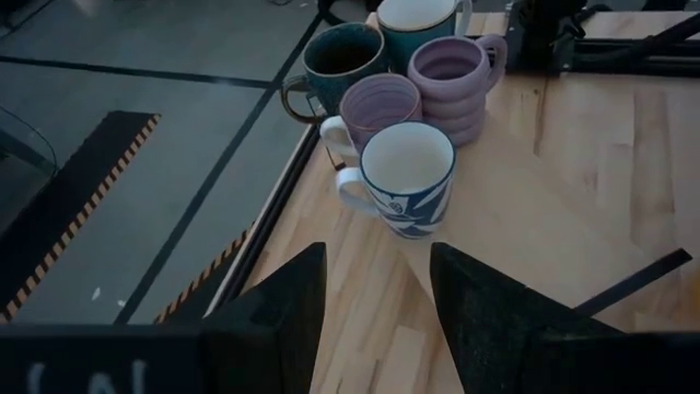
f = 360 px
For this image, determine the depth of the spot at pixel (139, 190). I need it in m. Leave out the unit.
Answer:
1.97
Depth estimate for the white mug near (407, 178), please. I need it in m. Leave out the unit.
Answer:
0.31
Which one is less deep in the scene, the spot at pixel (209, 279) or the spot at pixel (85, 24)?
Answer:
spot at pixel (209, 279)
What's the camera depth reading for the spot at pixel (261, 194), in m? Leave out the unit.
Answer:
1.78
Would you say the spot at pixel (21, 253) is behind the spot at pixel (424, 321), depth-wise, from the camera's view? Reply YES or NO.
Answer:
YES
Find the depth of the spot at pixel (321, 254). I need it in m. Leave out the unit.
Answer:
0.10
